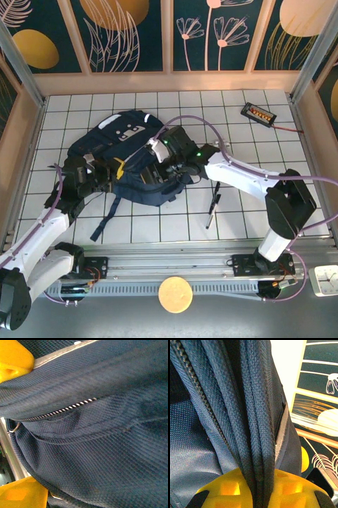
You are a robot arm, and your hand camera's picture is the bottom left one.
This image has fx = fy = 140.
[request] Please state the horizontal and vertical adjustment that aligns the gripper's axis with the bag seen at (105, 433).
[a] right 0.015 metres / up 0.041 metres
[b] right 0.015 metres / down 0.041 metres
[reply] a
